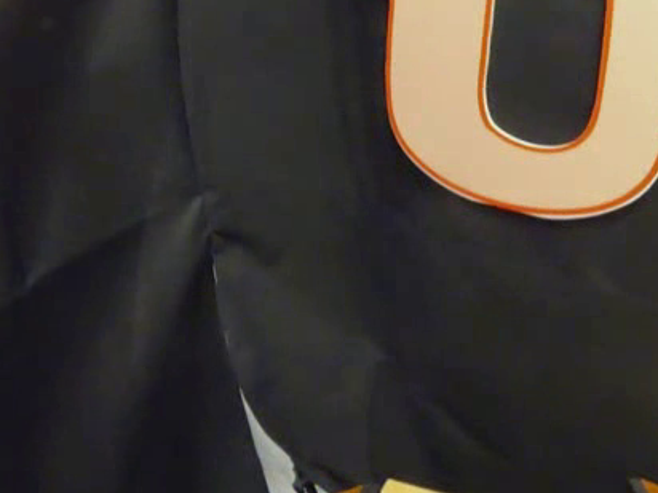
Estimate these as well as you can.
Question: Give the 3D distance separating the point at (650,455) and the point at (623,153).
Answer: A straight line from the point at (650,455) to the point at (623,153) would be 373 millimeters long.

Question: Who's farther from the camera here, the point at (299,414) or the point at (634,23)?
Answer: In this photo, of the point at (299,414) and the point at (634,23), the more distant one is the point at (299,414).

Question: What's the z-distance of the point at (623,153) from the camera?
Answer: Measured from the camera, the point at (623,153) is 369 millimeters away.

